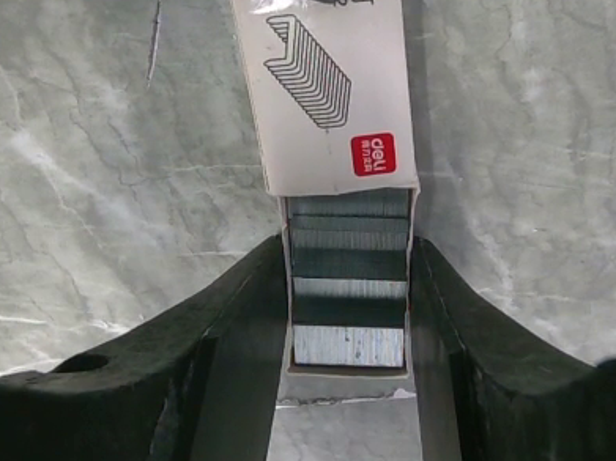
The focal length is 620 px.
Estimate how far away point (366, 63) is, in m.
0.115
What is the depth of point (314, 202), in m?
0.131
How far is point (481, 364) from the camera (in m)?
0.074
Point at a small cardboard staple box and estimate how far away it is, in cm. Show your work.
Pixel: (323, 66)
Opposite edges: (255, 113), (408, 99)
Size in the image = sqrt((408 - 255)^2 + (113 - 99)^2) = 154 px
True size ≈ 2.9 cm
Distance from the camera = focal length * true size / size in the image = 620 * 2.9 / 154 = 11.7 cm
